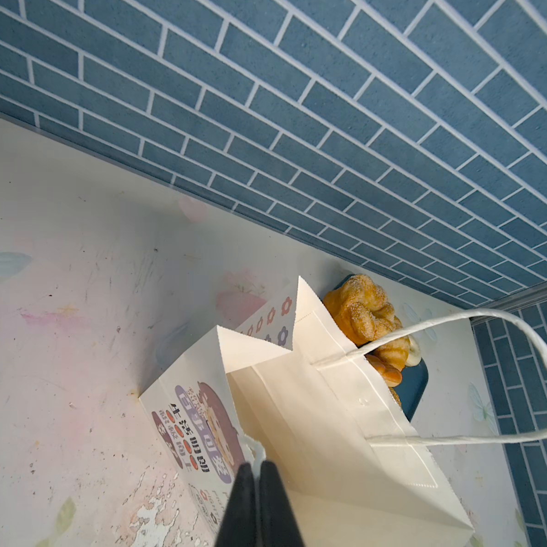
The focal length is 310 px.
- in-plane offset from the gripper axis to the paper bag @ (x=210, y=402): left: 2.7 cm and down: 5.5 cm
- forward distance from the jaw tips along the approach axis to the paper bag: 8.4 cm
